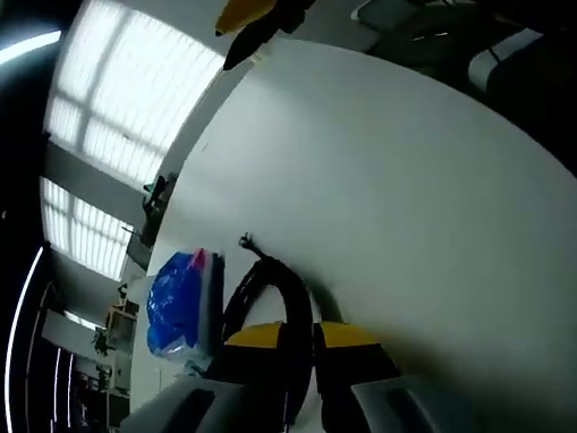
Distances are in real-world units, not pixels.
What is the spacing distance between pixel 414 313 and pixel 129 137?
2740 mm

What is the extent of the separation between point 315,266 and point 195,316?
5.87 inches

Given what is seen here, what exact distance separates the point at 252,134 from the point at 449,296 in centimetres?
47.3

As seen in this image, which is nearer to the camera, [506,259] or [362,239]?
[506,259]

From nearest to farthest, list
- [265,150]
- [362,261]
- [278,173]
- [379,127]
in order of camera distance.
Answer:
[362,261] < [379,127] < [278,173] < [265,150]

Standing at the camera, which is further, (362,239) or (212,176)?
(212,176)

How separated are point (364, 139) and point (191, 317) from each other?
24.5cm

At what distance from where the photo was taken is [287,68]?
544mm

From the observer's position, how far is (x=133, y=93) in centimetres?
172.9

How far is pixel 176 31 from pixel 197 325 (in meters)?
2.259

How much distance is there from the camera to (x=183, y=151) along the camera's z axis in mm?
2241

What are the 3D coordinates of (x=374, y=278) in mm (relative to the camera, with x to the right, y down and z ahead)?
(50, 37, 132)

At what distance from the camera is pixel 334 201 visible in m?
0.189

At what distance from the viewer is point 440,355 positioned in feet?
0.267

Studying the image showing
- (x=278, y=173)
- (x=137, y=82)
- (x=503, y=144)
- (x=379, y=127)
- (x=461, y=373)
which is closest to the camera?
(x=461, y=373)

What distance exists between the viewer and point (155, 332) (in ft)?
0.750

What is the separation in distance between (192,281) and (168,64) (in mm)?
2219

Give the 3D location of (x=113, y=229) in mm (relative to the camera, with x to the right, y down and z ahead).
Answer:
(-2541, 208, 2809)

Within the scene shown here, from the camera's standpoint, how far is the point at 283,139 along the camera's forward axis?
33.0 centimetres

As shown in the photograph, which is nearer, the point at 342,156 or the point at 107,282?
the point at 342,156

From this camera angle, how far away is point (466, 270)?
0.090 meters

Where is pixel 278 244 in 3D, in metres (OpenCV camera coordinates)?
(-0.010, 0.026, 0.228)

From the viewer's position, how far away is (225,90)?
191.0 centimetres
